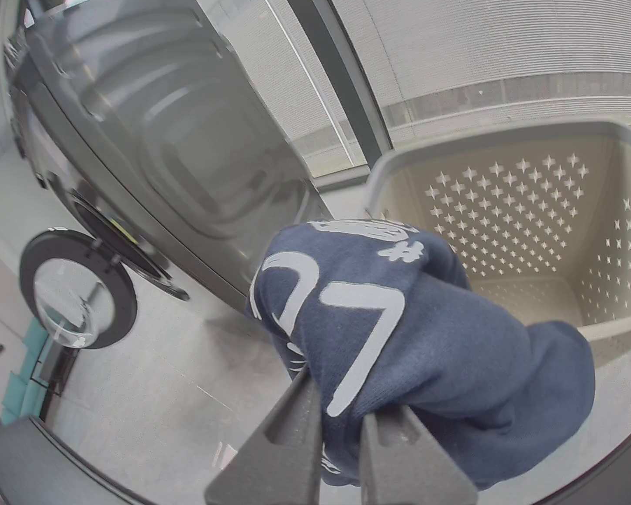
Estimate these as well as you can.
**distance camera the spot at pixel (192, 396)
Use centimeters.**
Around 66.1 cm.

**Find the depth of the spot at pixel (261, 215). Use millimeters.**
Around 454 mm.

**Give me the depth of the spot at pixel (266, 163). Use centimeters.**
Around 46.8 cm.

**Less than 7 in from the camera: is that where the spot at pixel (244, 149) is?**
No.

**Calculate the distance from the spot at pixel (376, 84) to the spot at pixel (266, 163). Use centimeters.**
Around 50.8 cm.

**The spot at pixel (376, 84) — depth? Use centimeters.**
Around 62.9 cm.

